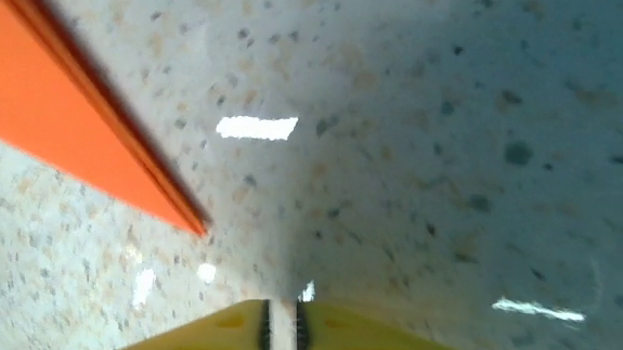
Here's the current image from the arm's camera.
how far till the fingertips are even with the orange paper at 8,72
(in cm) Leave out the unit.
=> 2.9
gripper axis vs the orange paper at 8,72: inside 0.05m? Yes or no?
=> no
